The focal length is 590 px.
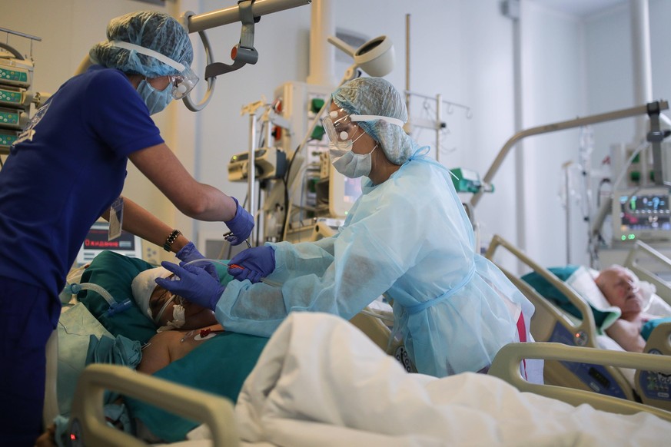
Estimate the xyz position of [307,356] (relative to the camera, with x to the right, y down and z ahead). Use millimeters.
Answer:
(-45, 210, 919)

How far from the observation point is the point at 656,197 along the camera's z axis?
538 centimetres

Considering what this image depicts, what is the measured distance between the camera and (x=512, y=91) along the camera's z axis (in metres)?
7.29

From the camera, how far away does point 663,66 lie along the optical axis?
6.82 m

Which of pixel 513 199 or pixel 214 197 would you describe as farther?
pixel 513 199

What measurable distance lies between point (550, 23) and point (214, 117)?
4817 millimetres

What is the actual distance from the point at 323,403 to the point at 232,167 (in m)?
3.28

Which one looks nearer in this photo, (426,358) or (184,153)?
(426,358)

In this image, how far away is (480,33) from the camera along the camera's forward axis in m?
6.96

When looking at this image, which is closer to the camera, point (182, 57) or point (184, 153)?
point (182, 57)

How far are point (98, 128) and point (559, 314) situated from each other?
2.52m

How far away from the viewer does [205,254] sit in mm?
4953

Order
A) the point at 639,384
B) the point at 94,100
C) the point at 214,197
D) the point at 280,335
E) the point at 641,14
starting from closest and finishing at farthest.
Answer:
the point at 280,335, the point at 94,100, the point at 214,197, the point at 639,384, the point at 641,14

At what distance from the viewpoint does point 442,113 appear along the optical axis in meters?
6.55

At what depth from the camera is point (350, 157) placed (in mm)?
1910

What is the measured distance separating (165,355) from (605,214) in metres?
4.98

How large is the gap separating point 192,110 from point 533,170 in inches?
233

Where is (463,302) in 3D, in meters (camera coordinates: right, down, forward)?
(0.38, 0.23, 1.73)

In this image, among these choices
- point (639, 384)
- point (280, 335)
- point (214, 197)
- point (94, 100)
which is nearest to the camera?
point (280, 335)

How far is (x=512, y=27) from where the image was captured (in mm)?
7305

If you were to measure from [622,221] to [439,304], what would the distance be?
427 centimetres

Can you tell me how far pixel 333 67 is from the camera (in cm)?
484

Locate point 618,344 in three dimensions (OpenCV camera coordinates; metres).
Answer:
(1.65, 0.71, 3.41)
